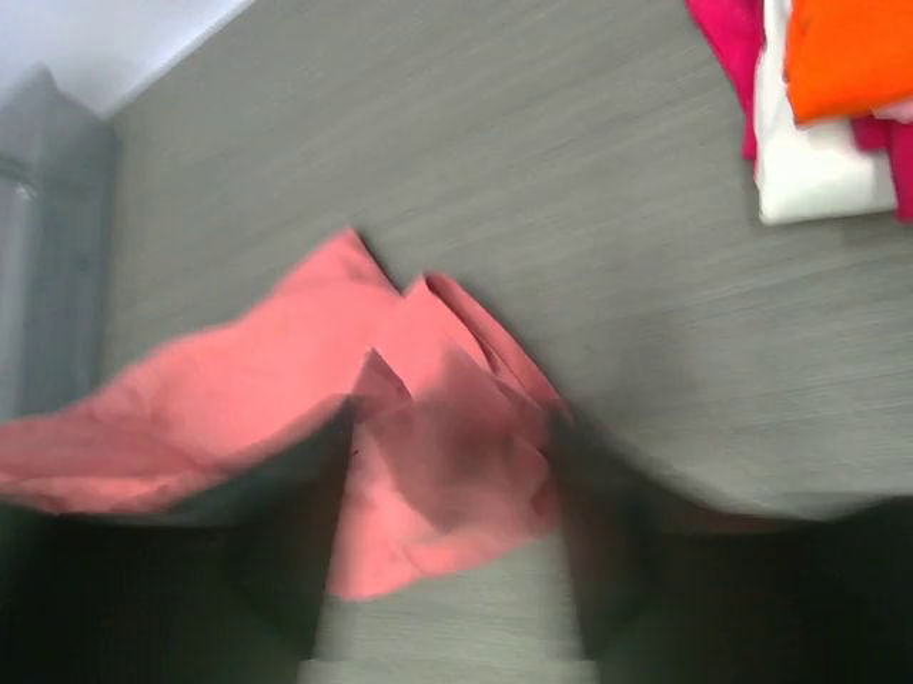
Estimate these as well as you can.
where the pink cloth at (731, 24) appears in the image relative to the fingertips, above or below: above
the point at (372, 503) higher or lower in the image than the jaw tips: lower
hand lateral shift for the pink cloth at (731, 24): 14.3 cm to the right
